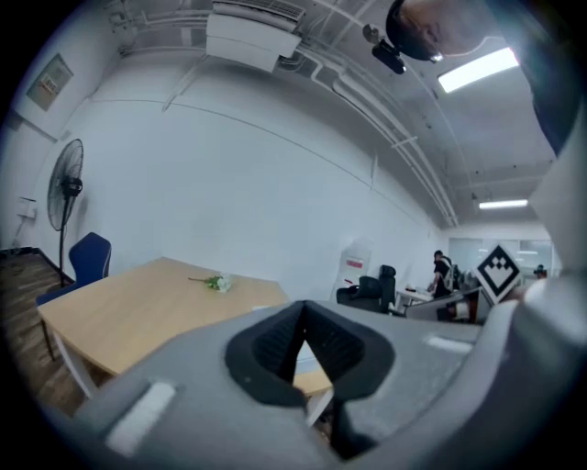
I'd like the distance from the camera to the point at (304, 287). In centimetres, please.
132
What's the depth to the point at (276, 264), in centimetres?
121
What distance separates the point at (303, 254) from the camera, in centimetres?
131
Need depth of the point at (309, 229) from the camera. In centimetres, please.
134
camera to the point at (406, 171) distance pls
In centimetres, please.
218
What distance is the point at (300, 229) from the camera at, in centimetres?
130
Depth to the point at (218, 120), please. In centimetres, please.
96
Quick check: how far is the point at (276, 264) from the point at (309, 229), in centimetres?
46
